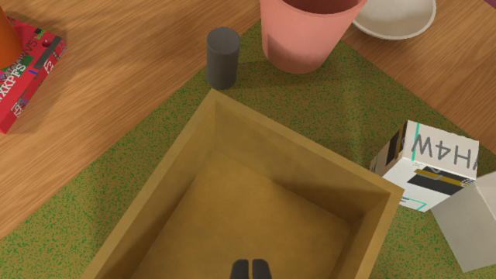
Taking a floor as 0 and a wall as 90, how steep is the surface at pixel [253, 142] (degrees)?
90

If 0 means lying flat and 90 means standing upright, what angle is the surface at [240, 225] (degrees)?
0

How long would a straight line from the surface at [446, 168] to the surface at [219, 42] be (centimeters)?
18.8

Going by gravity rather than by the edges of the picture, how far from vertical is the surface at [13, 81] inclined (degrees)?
90

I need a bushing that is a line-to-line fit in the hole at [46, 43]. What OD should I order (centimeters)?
0.8

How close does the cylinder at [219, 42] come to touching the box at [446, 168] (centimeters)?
13.6

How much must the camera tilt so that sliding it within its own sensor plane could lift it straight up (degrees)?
65

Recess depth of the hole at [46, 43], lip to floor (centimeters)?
0.6

